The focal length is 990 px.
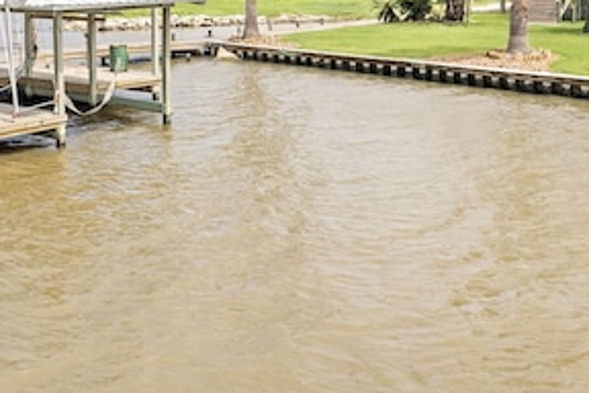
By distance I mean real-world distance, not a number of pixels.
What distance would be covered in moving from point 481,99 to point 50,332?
780 inches

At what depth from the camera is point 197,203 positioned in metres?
16.4

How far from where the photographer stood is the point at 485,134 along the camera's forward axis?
2309 centimetres

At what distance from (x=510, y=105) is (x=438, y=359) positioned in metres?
18.1

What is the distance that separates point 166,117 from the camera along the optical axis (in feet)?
78.0

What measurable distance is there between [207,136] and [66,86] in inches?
195

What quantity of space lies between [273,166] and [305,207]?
3351mm

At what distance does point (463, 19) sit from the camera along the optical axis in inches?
1792

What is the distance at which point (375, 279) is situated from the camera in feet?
41.4

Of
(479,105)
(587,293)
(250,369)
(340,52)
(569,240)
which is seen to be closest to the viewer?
(250,369)

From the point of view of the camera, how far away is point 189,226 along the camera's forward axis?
14988 millimetres

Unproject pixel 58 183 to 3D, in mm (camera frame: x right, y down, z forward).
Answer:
(-4285, -239, 17726)

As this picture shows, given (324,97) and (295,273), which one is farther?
(324,97)

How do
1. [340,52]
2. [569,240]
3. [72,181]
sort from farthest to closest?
[340,52] > [72,181] > [569,240]

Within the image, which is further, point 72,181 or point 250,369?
point 72,181

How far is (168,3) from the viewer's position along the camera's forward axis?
2183cm

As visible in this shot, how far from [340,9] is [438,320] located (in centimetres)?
4944

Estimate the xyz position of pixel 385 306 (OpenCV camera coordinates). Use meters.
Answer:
(1.04, 1.26, 11.67)

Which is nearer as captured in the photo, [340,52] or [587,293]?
[587,293]

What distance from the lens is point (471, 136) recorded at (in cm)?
2281

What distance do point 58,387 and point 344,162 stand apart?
11304 mm

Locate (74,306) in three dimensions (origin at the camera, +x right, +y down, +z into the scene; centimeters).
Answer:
(-257, 128, 1149)

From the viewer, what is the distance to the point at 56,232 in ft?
47.9
